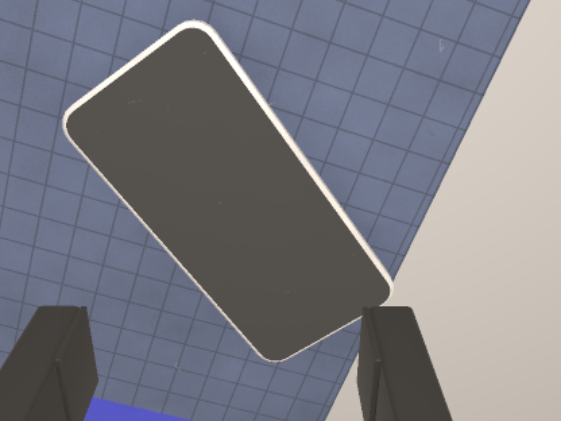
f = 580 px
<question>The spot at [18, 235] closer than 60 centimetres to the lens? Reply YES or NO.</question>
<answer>YES</answer>
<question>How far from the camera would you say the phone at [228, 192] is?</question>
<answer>24.2 centimetres</answer>
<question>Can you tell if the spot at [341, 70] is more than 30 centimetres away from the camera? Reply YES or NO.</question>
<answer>NO</answer>
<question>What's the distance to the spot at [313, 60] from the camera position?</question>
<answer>22.8 centimetres</answer>
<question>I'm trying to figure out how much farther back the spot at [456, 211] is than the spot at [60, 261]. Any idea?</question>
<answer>105.5 centimetres</answer>
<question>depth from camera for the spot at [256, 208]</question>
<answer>24.6 centimetres</answer>
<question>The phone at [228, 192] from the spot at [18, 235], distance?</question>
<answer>9.8 centimetres</answer>
